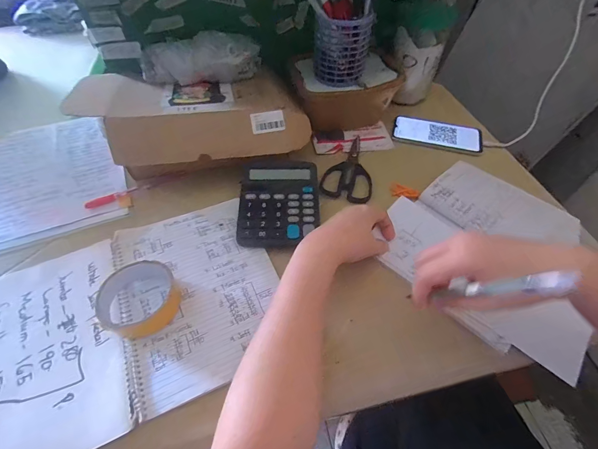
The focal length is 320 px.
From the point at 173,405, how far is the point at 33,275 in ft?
0.873

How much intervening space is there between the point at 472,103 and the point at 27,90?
58.86 inches

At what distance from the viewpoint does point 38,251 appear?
437mm

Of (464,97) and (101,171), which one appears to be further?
(464,97)

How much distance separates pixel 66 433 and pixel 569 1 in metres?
1.298

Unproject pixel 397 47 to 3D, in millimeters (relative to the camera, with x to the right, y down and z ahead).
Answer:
(188, -338, 607)

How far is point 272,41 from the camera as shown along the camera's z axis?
0.582 metres

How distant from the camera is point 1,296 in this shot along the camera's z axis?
39.6 centimetres

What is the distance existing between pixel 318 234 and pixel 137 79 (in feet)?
1.466

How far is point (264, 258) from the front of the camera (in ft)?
1.405

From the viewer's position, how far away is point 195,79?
1.771 feet

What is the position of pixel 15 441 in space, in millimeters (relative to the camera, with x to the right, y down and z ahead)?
(-275, 209, 307)

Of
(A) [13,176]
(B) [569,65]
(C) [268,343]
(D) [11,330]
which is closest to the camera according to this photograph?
(C) [268,343]

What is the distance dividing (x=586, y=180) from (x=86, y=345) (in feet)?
4.363

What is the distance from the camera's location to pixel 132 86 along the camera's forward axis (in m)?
0.536

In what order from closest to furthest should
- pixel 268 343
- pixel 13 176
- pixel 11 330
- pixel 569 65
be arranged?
pixel 268 343
pixel 11 330
pixel 13 176
pixel 569 65

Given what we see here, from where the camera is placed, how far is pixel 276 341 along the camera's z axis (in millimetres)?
298

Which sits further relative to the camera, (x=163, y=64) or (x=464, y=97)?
(x=464, y=97)

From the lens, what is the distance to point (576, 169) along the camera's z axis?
0.993m

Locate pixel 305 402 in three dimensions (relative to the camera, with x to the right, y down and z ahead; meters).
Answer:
(0.006, 0.161, 0.287)

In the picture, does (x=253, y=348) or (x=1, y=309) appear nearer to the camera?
(x=253, y=348)

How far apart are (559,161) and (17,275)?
1.368m

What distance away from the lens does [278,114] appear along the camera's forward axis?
19.18 inches
